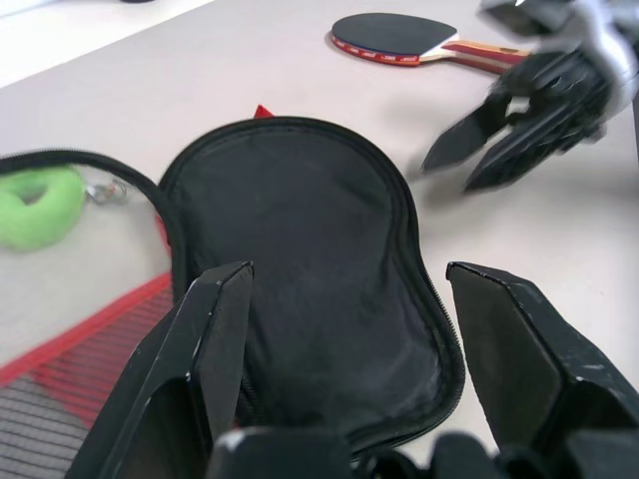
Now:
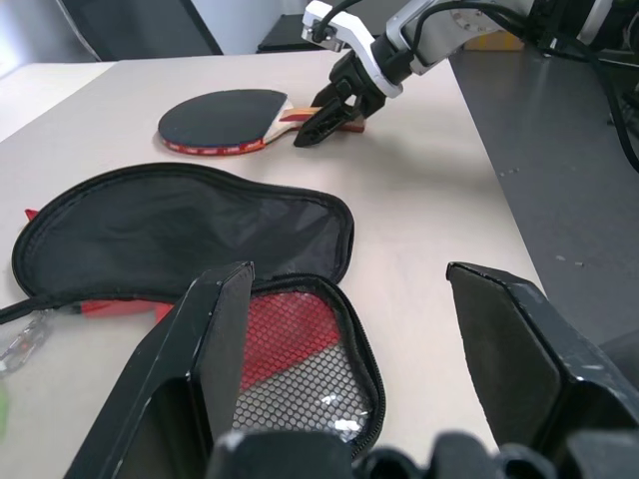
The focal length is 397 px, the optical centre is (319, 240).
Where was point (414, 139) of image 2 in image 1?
hidden
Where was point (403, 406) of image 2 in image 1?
hidden
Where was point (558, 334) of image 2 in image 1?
on the gripper
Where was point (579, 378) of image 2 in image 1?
on the gripper
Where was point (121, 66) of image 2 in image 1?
out of view
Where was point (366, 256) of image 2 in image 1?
hidden
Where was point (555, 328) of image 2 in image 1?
on the gripper
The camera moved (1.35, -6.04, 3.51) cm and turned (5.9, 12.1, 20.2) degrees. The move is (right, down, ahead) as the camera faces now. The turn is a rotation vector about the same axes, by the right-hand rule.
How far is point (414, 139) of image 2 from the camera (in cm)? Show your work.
In image 1: hidden, so can't triangulate
Estimated depth ≈ 44.2 cm
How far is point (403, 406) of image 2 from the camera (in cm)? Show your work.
In image 1: hidden, so can't triangulate
Estimated depth ≈ 21.8 cm
